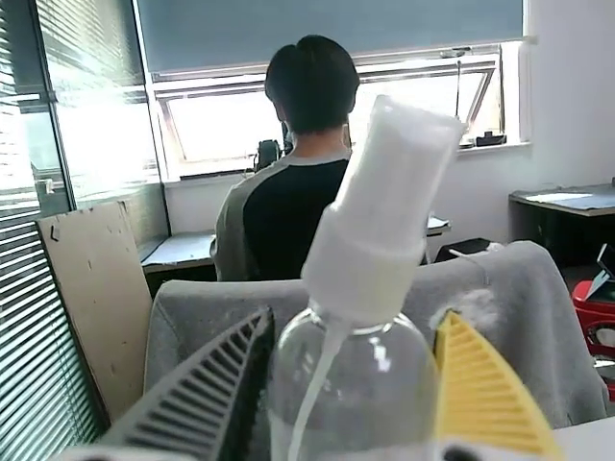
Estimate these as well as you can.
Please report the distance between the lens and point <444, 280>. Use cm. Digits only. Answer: 48.8
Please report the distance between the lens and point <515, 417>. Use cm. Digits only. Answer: 8.6
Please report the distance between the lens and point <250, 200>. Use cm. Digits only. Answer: 91.6
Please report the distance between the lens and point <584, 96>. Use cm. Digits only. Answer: 240.4
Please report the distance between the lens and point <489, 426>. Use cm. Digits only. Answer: 8.5
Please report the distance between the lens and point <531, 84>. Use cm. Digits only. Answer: 238.8
